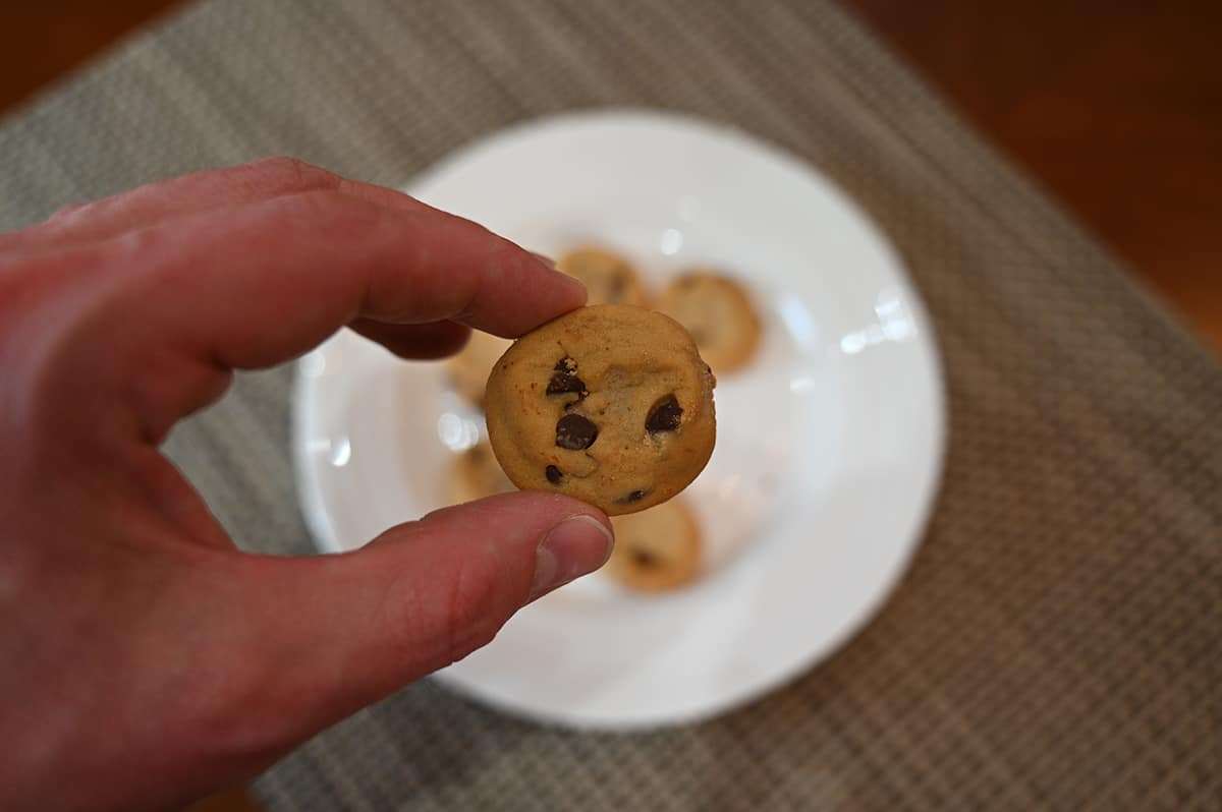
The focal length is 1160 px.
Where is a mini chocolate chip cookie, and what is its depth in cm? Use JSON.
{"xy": [604, 409], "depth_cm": 21.8}
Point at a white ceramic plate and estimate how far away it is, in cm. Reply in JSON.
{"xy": [778, 420], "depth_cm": 37.8}
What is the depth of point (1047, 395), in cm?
39.3
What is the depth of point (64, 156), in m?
0.426
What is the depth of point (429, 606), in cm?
20.0
